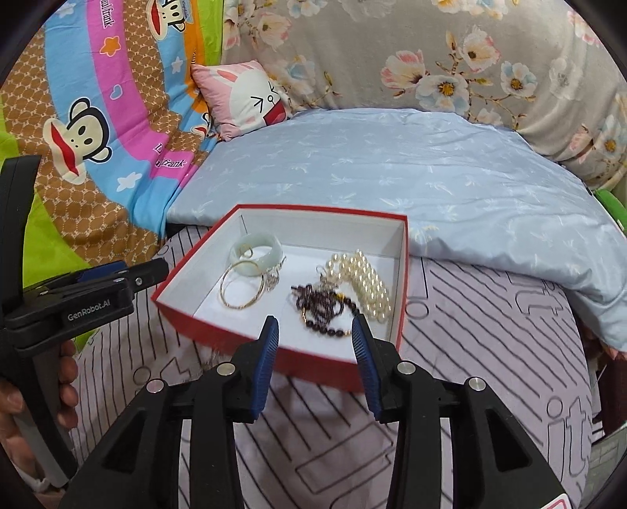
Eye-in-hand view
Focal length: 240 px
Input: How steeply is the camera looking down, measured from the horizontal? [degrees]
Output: 41
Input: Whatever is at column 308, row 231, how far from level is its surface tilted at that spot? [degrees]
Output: 86
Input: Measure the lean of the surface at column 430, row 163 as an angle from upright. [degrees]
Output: 89
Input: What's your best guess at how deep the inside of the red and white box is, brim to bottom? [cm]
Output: 6.2
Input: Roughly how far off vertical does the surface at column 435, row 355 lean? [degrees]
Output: 90
